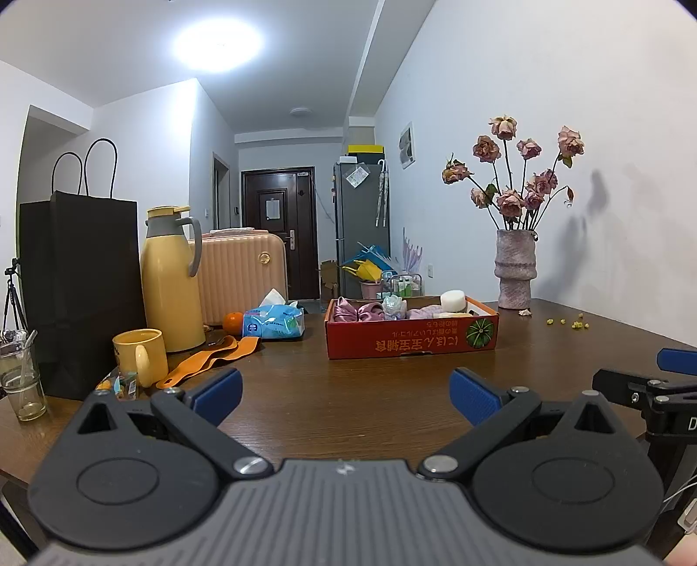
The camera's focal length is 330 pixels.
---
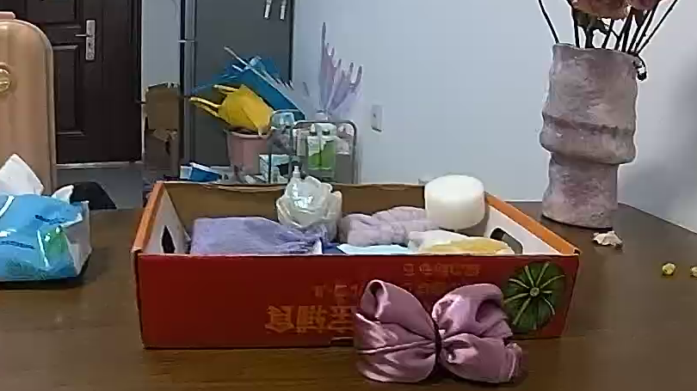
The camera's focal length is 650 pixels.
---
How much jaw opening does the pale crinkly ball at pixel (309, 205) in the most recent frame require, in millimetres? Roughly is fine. 57
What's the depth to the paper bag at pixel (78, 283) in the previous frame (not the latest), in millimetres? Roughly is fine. 377
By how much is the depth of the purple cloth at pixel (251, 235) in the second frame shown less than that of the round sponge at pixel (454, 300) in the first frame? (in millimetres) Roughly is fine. 139
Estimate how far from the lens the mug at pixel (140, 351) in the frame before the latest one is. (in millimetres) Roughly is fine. 417
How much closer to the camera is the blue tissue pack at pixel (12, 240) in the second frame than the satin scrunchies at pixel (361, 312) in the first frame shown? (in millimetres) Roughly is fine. 132
